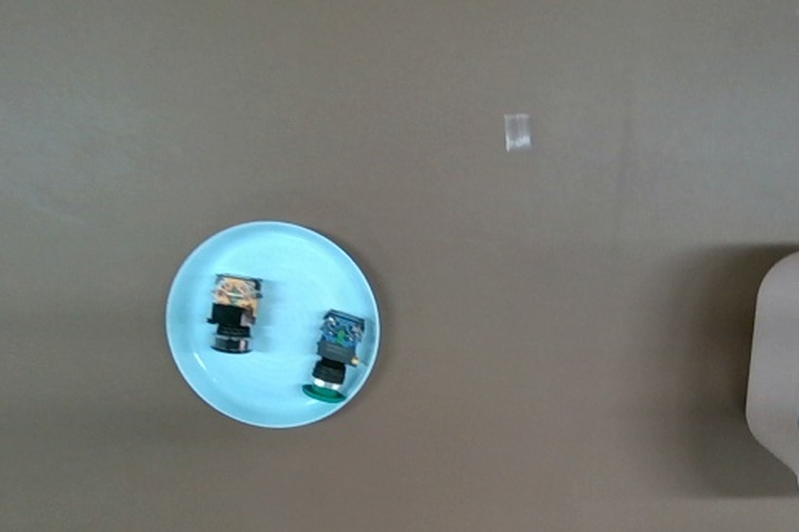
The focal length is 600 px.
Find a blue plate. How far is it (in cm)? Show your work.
Position in the image: (309, 278)
Edge pixels: (166, 324), (379, 324)
Size in the image = 379 - 166 = 213 px
Actual size ≈ 18.6 cm
Distance from the camera = focal length · actual size / size in the image = 600 · 18.6 / 213 = 52.4 cm
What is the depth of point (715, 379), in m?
0.578
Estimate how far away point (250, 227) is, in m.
0.507
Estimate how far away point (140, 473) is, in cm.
56.6
